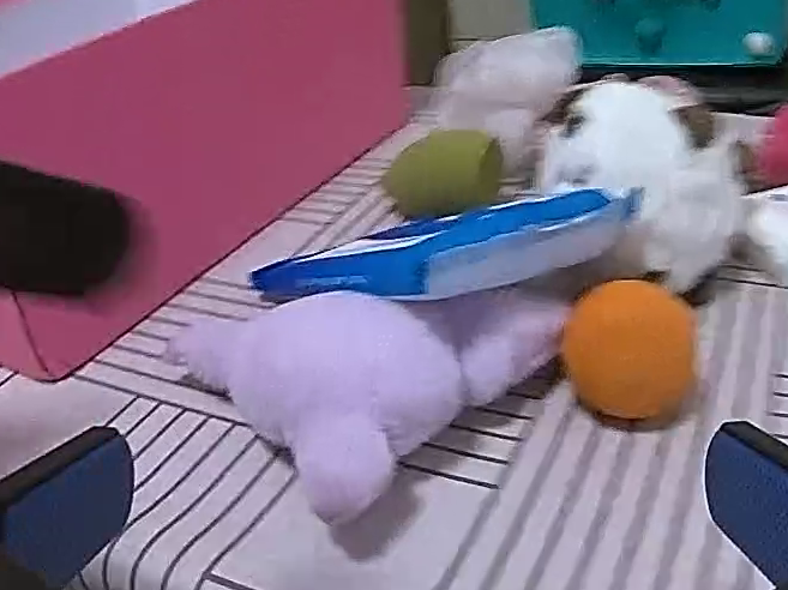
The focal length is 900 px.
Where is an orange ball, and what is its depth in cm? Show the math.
Pixel: (626, 347)
Endpoints: (629, 280), (629, 429)
Size in the image = 429 - 280 = 149 px
Physical size ≈ 4.4 cm
Depth = focal length · physical size / size in the image = 900 · 4.4 / 149 = 26.6 cm
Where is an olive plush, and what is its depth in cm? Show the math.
Pixel: (443, 167)
Endpoints: (382, 179), (504, 167)
Size in the image = √((504 - 382)² + (179 - 167)²) = 123 px
Physical size ≈ 5.3 cm
Depth = focal length · physical size / size in the image = 900 · 5.3 / 123 = 38.8 cm
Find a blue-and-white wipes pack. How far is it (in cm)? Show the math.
Pixel: (446, 251)
Endpoints: (438, 219), (455, 297)
Size in the image = √((455 - 438)² + (297 - 219)²) = 80 px
Physical size ≈ 2.3 cm
Depth = focal length · physical size / size in the image = 900 · 2.3 / 80 = 25.9 cm
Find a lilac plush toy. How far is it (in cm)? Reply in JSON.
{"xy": [362, 366], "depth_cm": 23.5}
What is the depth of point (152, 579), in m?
0.21
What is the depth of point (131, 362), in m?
0.31
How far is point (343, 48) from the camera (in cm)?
43.7
